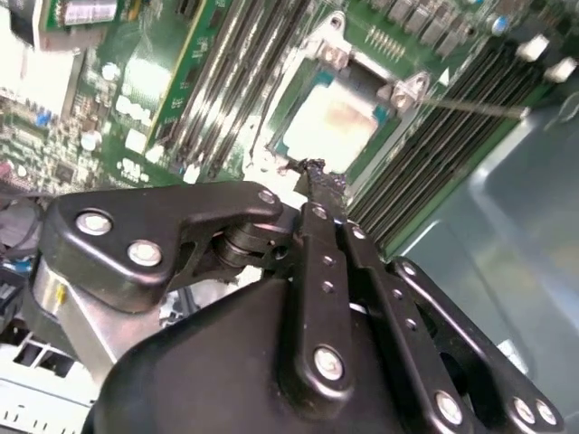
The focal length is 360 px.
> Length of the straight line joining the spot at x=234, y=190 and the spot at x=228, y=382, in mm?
roughly 62 mm
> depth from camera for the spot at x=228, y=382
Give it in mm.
roughly 57 mm
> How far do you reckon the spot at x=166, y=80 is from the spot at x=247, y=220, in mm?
roughly 133 mm
